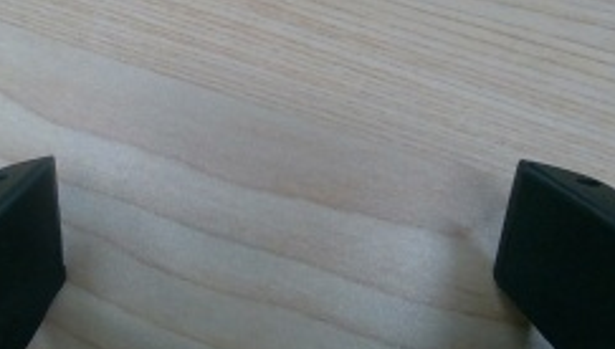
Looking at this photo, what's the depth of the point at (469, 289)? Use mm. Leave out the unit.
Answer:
108
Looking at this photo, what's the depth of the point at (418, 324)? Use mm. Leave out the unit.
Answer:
103
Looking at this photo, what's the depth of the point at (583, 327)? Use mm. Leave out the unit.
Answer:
79
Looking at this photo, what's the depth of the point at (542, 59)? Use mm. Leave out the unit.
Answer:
135
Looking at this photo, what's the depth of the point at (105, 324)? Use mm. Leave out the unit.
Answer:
95
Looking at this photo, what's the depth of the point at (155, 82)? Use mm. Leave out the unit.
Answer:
118
